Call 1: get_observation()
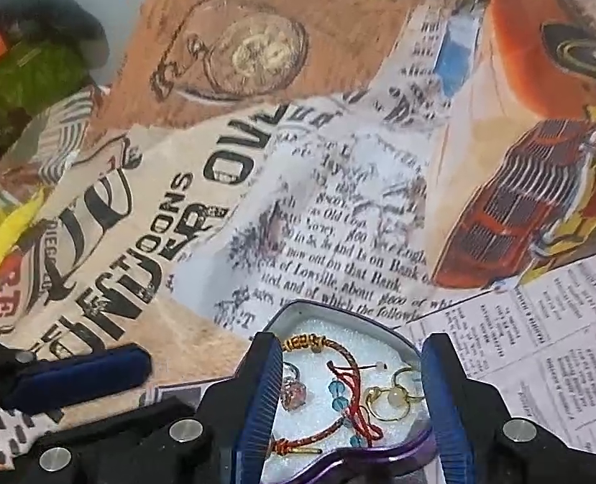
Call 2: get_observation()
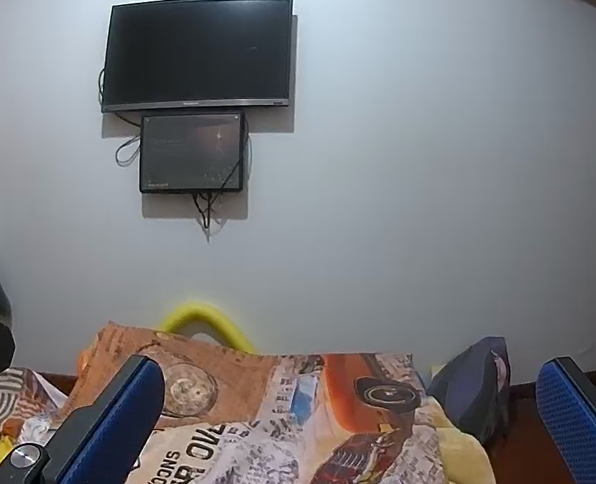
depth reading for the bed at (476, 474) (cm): 63
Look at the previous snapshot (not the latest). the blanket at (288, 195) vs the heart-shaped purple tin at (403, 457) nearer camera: heart-shaped purple tin
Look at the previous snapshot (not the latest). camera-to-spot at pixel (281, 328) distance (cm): 22
